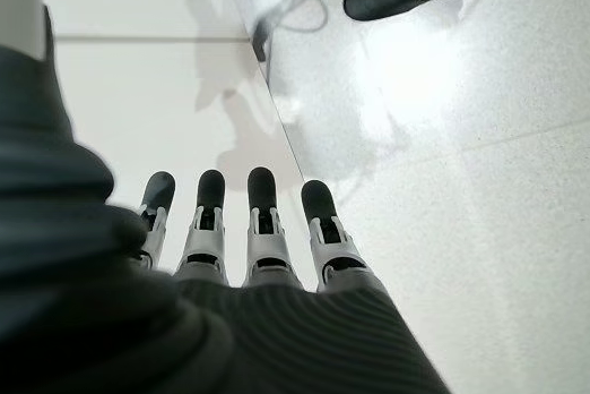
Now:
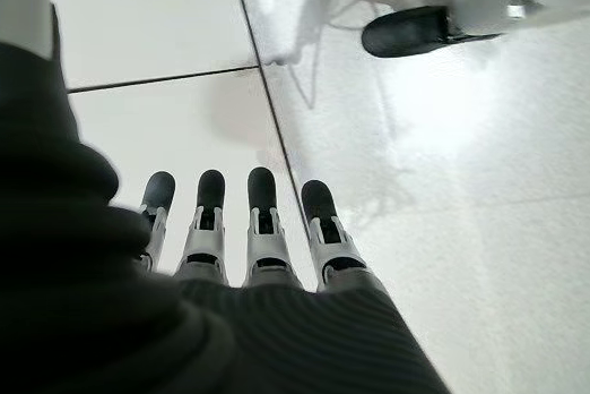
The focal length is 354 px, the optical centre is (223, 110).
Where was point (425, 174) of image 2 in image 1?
[413, 127]
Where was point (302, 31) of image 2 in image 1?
[287, 3]
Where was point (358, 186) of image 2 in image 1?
[353, 146]
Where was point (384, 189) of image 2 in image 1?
[377, 146]
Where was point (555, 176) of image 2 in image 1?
[529, 113]
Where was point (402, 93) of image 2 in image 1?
[386, 53]
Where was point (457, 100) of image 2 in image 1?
[436, 54]
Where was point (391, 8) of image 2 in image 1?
out of view
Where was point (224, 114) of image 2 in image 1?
[228, 81]
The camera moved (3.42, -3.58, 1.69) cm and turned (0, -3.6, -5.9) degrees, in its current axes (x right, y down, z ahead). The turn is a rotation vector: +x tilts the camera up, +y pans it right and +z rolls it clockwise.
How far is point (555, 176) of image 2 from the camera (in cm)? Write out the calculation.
Same point in image 1: (529, 113)
Lens distortion: too large to triangulate
Depth ≈ 50.1 cm
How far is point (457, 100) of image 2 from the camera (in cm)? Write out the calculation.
Same point in image 1: (436, 54)
Lens distortion: too large to triangulate
Depth ≈ 52.5 cm
